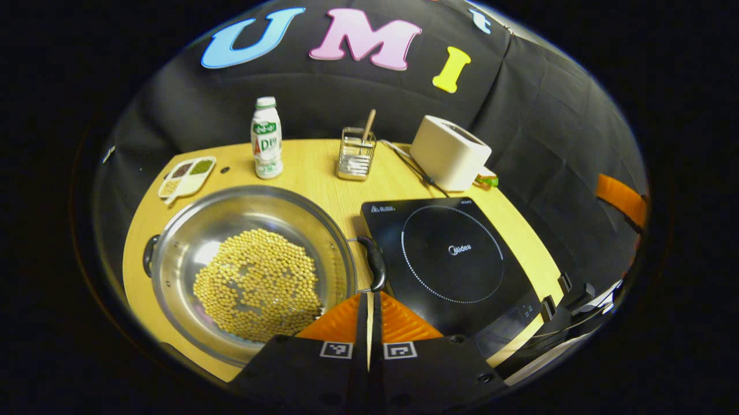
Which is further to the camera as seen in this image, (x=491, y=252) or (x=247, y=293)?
(x=491, y=252)

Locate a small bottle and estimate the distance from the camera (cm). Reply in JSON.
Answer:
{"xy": [267, 138], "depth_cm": 29.3}

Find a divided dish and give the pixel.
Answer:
[187, 176]

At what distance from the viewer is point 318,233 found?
24.6cm

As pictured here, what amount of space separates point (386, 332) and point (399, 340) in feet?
0.03

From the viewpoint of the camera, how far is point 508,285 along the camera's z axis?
0.695ft

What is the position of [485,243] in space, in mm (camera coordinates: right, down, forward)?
(203, 63, 271)

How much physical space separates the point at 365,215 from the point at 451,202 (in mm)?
180

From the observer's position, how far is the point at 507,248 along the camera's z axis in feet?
0.88

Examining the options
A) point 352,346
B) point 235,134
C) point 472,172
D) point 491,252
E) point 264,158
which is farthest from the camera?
point 235,134

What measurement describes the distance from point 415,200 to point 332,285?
8.24 inches

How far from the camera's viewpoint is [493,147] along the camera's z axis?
754 mm

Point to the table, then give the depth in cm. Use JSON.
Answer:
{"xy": [312, 167], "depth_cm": 43.2}

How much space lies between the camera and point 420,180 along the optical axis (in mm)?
487

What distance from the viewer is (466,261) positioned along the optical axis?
0.24 metres

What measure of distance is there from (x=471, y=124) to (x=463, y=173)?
0.70 metres

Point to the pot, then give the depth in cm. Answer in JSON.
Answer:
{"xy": [248, 271], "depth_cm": 20.6}

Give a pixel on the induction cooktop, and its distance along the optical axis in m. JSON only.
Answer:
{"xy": [450, 253], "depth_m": 0.246}

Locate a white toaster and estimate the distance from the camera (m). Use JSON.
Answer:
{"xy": [450, 153], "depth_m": 0.388}

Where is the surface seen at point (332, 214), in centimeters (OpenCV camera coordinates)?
(-6.6, 0.7, 33.5)

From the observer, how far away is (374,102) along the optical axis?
1.898 feet

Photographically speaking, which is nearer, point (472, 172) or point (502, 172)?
point (472, 172)

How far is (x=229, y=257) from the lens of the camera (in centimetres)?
20.8
